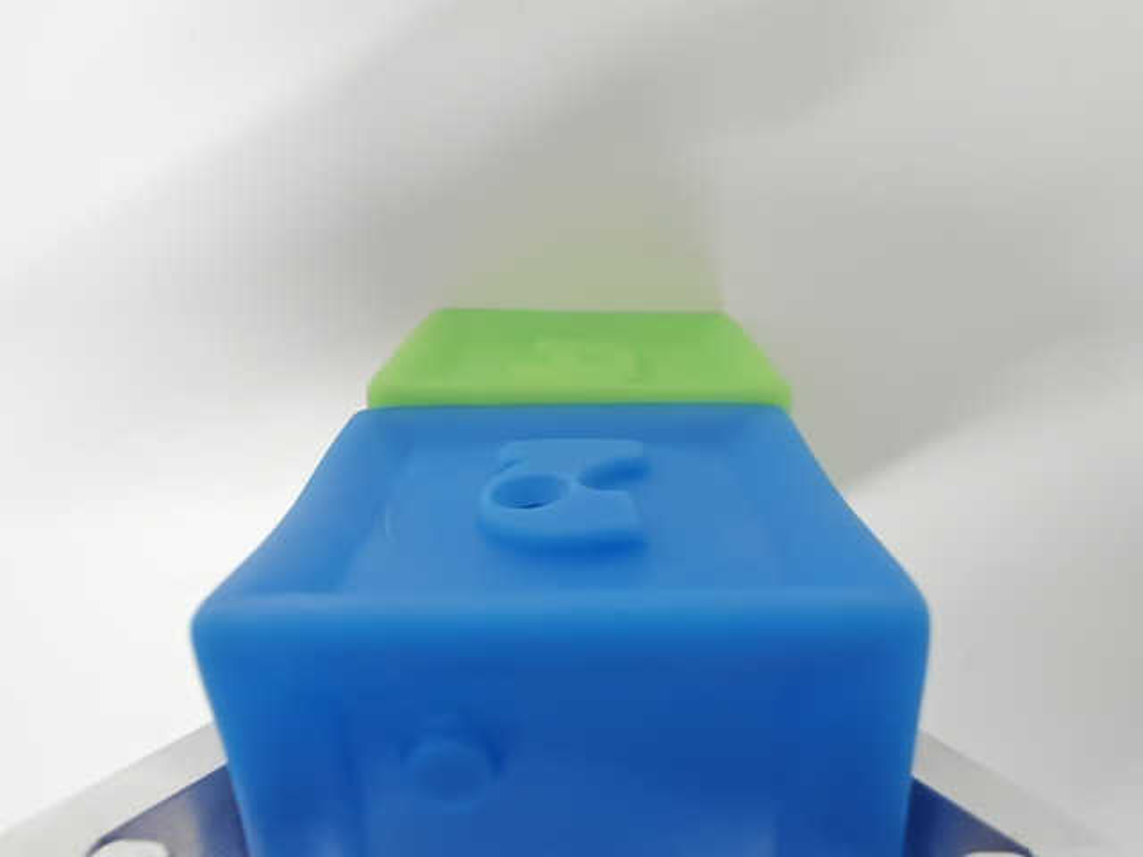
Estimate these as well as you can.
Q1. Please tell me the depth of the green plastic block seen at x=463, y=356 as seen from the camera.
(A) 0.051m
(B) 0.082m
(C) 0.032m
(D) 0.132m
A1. (D)

